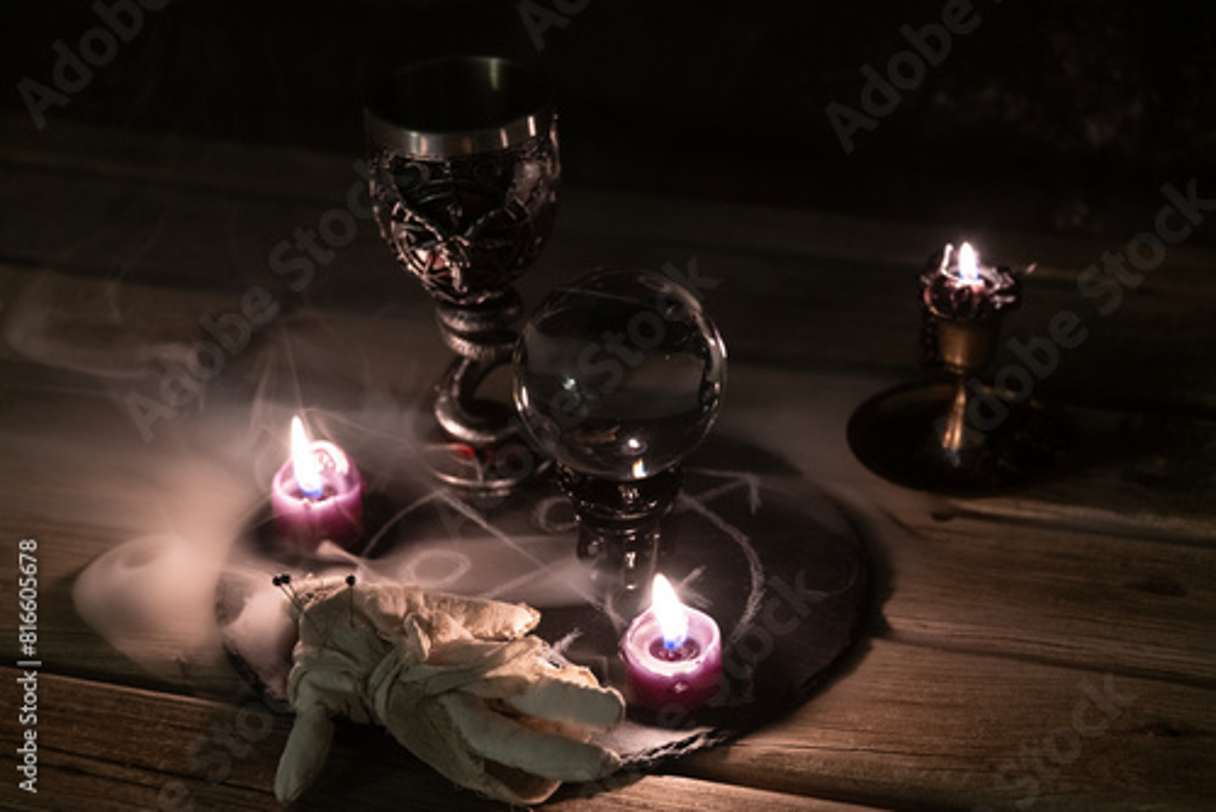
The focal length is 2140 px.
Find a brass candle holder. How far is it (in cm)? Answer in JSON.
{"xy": [959, 395], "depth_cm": 85.7}
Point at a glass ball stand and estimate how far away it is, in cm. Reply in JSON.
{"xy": [618, 412], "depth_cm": 75.8}
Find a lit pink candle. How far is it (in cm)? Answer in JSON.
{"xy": [672, 652], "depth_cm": 73.3}
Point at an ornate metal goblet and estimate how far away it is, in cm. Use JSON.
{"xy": [468, 227], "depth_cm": 79.9}
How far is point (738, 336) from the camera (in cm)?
95.3
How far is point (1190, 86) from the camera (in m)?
1.04
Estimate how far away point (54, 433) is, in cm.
89.8
